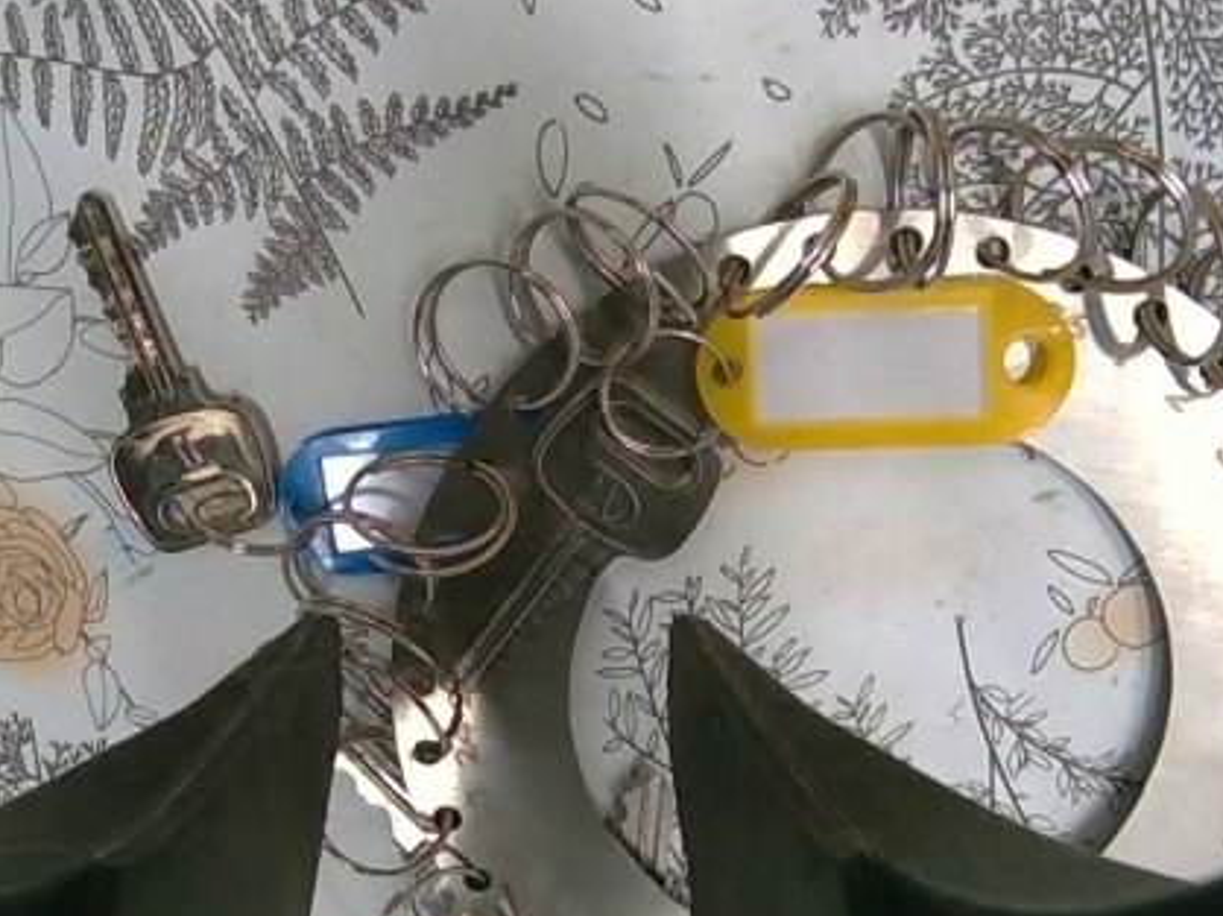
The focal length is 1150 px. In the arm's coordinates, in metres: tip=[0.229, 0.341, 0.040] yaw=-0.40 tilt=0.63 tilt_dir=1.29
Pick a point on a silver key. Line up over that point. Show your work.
Silver key: at (162, 440)
Where the gripper would land: (513, 593)
Offset right in the picture ~ -0.052 m
Offset up in the picture ~ 0.021 m
Picture right, in the arm's axes = (cos(yaw), sin(yaw)) = (cos(-0.40), sin(-0.40)) = (0.921, -0.389)
Picture up, in the arm's axes = (-sin(yaw), cos(yaw)) = (0.389, 0.921)
Move = offset right * picture right + offset up * picture up = -0.052 * (0.921, -0.389) + 0.021 * (0.389, 0.921) = (-0.040, 0.040) m
New position = tip + move = (0.229, 0.341) + (-0.040, 0.040) = (0.189, 0.381) m
Distance to move = sqrt((-0.040)**2 + 0.040**2) = 0.057 m
Lined up before moving (within 0.02 m)? 0.057 >= 0.02, so no
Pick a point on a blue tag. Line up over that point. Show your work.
Blue tag: at (349, 498)
Where the gripper would land: (513, 593)
Offset right in the picture ~ -0.025 m
Offset up in the picture ~ 0.012 m
Picture right, in the arm's axes = (cos(yaw), sin(yaw)) = (cos(-0.40), sin(-0.40)) = (0.921, -0.389)
Picture up, in the arm's axes = (-sin(yaw), cos(yaw)) = (0.389, 0.921)
Move = offset right * picture right + offset up * picture up = -0.025 * (0.921, -0.389) + 0.012 * (0.389, 0.921) = (-0.018, 0.021) m
New position = tip + move = (0.229, 0.341) + (-0.018, 0.021) = (0.211, 0.362) m
Distance to move = sqrt((-0.018)**2 + 0.021**2) = 0.028 m
Lined up before moving (within 0.02 m)? 0.028 >= 0.02, so no
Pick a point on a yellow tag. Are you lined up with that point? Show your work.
Yellow tag: at (887, 361)
Where the gripper would land: (513, 593)
Offset right in the picture ~ 0.051 m
Offset up in the picture ~ 0.034 m
Picture right, in the arm's axes = (cos(yaw), sin(yaw)) = (cos(-0.40), sin(-0.40)) = (0.921, -0.389)
Picture up, in the arm's axes = (-sin(yaw), cos(yaw)) = (0.389, 0.921)
Move = offset right * picture right + offset up * picture up = 0.051 * (0.921, -0.389) + 0.034 * (0.389, 0.921) = (0.060, 0.011) m
New position = tip + move = (0.229, 0.341) + (0.060, 0.011) = (0.289, 0.352) m
Distance to move = sqrt(0.060**2 + 0.011**2) = 0.061 m
Lined up (within 0.02 m)? 0.061 >= 0.02, so no
